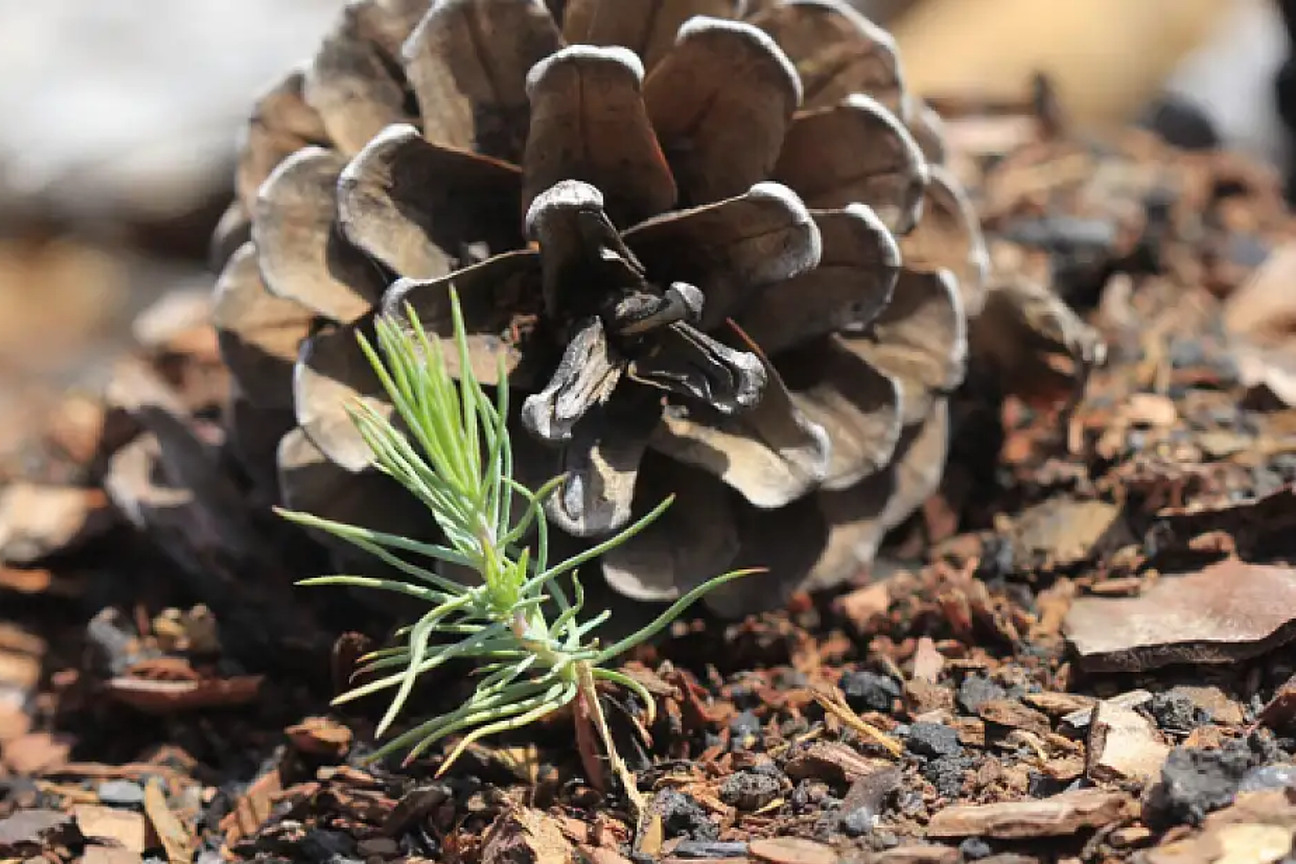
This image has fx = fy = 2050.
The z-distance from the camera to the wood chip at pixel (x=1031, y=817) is 8.0 in.
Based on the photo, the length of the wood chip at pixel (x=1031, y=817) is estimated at 0.8 in.
